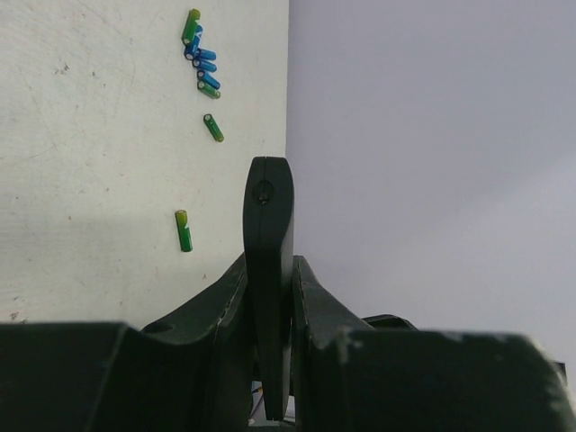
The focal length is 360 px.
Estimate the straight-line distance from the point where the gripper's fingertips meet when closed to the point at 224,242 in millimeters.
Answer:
340

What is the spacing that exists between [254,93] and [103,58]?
36.2 cm

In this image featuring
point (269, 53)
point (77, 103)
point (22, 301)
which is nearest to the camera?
point (22, 301)

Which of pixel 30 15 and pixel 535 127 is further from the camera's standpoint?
pixel 535 127

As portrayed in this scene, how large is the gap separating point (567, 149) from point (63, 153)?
890 mm

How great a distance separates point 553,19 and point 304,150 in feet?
1.921

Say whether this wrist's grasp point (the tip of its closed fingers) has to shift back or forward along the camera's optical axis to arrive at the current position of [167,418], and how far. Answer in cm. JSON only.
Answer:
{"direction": "back", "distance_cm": 10.0}

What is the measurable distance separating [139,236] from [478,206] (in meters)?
0.714

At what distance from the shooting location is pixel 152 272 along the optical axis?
1.033 ft

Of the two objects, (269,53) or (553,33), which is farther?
(553,33)

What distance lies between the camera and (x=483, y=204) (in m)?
0.760

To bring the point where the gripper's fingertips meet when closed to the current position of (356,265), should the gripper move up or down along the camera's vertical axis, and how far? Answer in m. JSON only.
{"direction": "down", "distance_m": 0.089}

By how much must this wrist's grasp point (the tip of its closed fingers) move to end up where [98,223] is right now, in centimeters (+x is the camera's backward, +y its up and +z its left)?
(-10.0, 1.5, 12.8)

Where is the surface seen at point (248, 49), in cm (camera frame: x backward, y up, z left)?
(-55.8, 27.0, 5.9)

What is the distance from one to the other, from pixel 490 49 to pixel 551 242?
1.425 ft

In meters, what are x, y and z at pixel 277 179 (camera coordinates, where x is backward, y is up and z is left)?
(-0.097, 0.011, 0.002)

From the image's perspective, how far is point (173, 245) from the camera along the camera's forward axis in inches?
13.79

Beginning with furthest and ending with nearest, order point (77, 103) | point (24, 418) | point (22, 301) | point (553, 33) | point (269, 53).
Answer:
1. point (553, 33)
2. point (269, 53)
3. point (77, 103)
4. point (22, 301)
5. point (24, 418)

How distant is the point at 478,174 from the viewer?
0.763 m

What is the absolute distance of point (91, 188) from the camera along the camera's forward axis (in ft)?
0.792

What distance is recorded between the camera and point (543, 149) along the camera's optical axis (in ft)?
2.414

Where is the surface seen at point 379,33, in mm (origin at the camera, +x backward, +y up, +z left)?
(-813, 432, -216)

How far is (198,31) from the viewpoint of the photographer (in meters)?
0.369

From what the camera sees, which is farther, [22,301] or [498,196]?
[498,196]

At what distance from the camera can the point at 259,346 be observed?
0.408ft

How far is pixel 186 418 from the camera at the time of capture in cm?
5.7

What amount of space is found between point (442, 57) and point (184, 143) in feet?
2.225
